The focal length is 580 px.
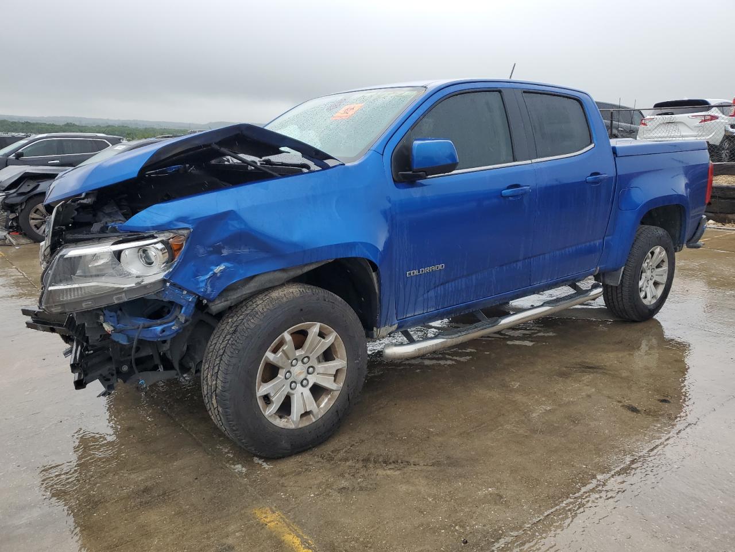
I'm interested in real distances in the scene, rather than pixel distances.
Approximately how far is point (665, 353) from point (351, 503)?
9.50 ft

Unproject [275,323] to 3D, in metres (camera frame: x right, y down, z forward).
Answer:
(-0.43, 0.22, 2.67)

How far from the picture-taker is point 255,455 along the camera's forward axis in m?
2.81

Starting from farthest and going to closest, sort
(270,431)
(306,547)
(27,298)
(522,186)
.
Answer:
(27,298)
(522,186)
(270,431)
(306,547)

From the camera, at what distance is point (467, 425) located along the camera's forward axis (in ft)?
10.5

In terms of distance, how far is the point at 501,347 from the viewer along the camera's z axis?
14.5ft

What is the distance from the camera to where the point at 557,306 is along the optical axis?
163 inches

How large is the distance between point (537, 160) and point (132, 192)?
253 cm

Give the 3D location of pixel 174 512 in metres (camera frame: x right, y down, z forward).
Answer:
(-0.83, 1.02, 2.49)

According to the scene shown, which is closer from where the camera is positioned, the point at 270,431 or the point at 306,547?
the point at 306,547

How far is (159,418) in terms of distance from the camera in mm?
3352

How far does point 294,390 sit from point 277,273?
0.57 m

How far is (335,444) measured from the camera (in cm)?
302

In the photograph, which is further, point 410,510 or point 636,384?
point 636,384

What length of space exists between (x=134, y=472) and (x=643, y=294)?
406 cm

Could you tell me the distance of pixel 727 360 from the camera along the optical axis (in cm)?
409

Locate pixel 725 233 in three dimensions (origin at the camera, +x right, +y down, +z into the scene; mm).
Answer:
(5804, -693, 9344)

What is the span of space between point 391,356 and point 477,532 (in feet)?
3.38

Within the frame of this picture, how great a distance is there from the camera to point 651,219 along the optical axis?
5.07m

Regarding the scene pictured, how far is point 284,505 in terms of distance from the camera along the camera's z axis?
2.51 m

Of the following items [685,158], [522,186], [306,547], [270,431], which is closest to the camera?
[306,547]

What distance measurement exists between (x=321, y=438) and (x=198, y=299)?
37.1 inches

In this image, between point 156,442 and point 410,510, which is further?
point 156,442
